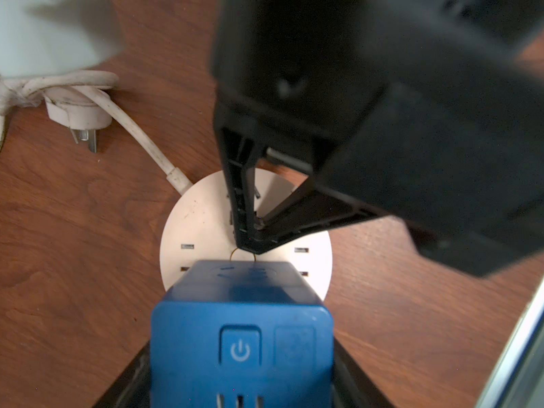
Does the photo show a plug? Write 1 for yes and 0 for no. 1
